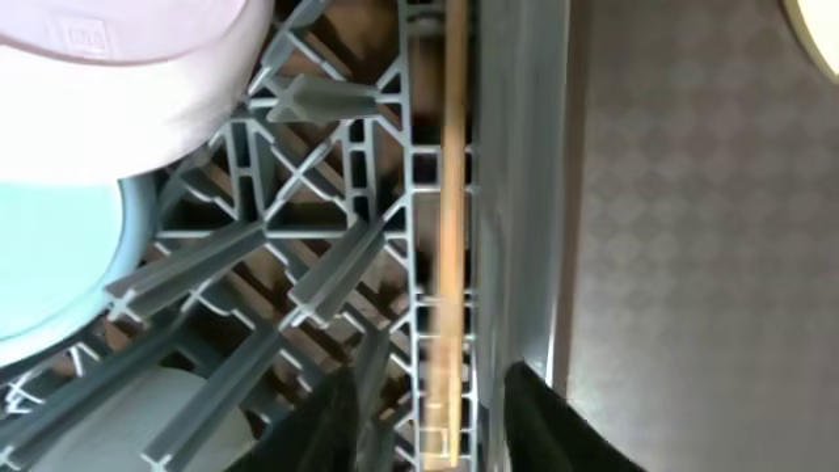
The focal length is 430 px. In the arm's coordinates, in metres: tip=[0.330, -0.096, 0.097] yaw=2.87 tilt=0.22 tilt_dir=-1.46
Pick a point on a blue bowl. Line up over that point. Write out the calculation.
Blue bowl: at (53, 264)
Where the gripper would land: (437, 262)
Error right in the picture ≈ -0.113 m
Error up in the picture ≈ 0.014 m
Picture right, in the arm's axes = (cos(yaw), sin(yaw)) = (cos(2.87), sin(2.87)) = (-0.963, 0.268)
Picture up, in the arm's axes = (-sin(yaw), cos(yaw)) = (-0.268, -0.963)
Move = error right × picture right + error up × picture up = -0.113 × (-0.963, 0.268) + 0.014 × (-0.268, -0.963) = (0.105, -0.044) m
New position = tip + move = (0.330, -0.096) + (0.105, -0.044) = (0.435, -0.140) m
Length of the move = √(0.105² + (-0.044)²) = 0.114 m
Lined up before the move (within 0.02 m)? 0.114 ≥ 0.02, so no
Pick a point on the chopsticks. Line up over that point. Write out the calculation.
Chopsticks: at (452, 236)
Where the gripper would land: (437, 262)
Error right in the picture ≈ 0.006 m
Error up in the picture ≈ 0.012 m
Picture right, in the arm's axes = (cos(yaw), sin(yaw)) = (cos(2.87), sin(2.87)) = (-0.963, 0.268)
Picture up, in the arm's axes = (-sin(yaw), cos(yaw)) = (-0.268, -0.963)
Move = error right × picture right + error up × picture up = 0.006 × (-0.963, 0.268) + 0.012 × (-0.268, -0.963) = (-0.009, -0.010) m
New position = tip + move = (0.330, -0.096) + (-0.009, -0.010) = (0.321, -0.106) m
Length of the move = √((-0.009)² + (-0.010)²) = 0.013 m
Lined up before the move (within 0.02 m)? 0.013 < 0.02, so yes
